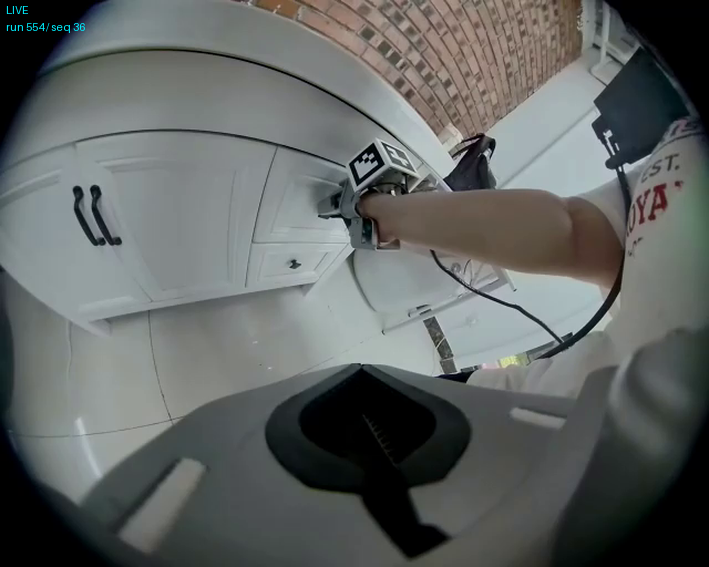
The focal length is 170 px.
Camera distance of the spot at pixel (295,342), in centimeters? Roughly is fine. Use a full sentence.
The distance between the lens and the spot at pixel (295,342) is 70 cm.
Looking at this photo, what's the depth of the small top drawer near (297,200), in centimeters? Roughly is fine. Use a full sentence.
From the viewpoint of this photo, the small top drawer near (297,200) is 31 cm away.
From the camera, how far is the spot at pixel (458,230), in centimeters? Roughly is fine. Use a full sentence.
Along the camera's viewing axis, the spot at pixel (458,230) is 17 cm out.
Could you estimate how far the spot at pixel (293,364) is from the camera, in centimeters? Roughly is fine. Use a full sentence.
The photo places the spot at pixel (293,364) at a depth of 65 cm.
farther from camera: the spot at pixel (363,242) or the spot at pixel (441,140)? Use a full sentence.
Out of the spot at pixel (363,242) and the spot at pixel (441,140), the one further from the camera is the spot at pixel (441,140).
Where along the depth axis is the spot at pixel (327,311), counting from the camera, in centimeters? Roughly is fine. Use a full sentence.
From the viewpoint of this photo, the spot at pixel (327,311) is 88 cm away.
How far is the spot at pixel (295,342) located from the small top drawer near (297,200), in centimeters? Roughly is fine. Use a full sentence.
The spot at pixel (295,342) and the small top drawer near (297,200) are 61 cm apart.
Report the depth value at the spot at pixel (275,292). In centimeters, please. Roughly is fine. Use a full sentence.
In camera coordinates, the spot at pixel (275,292) has a depth of 75 cm.
